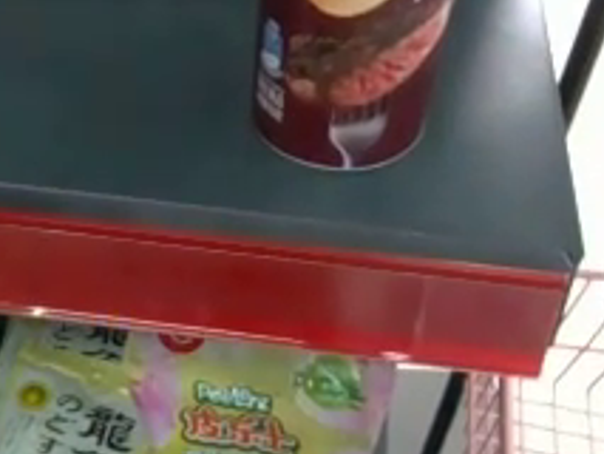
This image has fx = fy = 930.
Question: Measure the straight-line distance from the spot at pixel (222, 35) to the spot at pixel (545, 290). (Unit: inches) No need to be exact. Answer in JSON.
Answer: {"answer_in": 7}

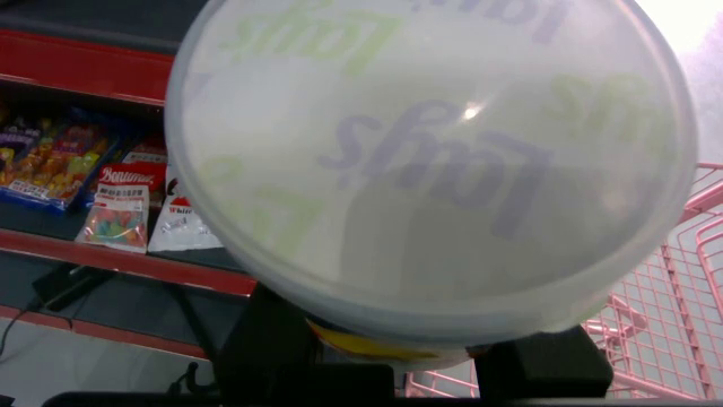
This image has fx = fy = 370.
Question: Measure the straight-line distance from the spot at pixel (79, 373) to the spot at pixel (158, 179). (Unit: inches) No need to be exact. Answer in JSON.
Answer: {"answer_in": 26}

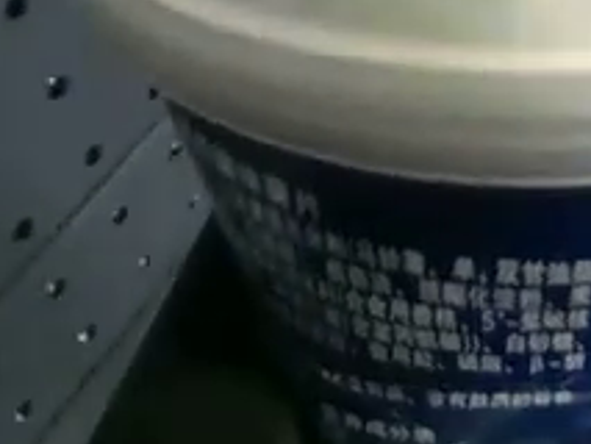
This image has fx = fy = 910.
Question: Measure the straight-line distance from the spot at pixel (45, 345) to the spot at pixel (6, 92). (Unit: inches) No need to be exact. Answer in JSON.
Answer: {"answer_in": 3}

